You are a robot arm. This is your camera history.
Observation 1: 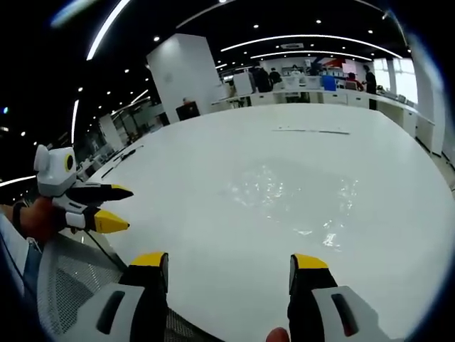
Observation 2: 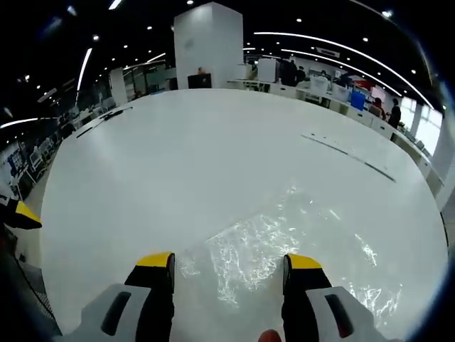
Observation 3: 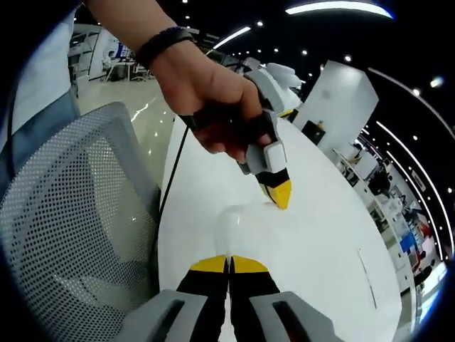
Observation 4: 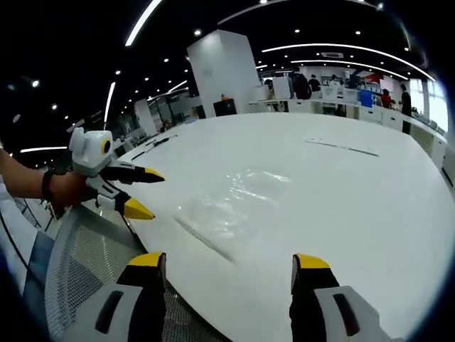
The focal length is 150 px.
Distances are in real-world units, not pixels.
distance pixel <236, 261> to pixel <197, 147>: 594mm
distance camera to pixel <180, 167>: 544mm
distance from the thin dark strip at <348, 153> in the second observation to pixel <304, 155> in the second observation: 153mm
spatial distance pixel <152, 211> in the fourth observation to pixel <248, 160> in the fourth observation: 312mm
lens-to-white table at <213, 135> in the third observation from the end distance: 322mm
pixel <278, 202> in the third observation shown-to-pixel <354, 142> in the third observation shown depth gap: 1628mm
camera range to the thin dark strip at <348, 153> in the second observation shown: 276mm
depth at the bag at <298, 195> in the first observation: 242mm
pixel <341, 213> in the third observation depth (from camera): 469mm
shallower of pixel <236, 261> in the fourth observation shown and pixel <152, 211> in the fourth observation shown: pixel <236, 261> in the fourth observation shown
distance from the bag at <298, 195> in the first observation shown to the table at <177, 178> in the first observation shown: 316mm
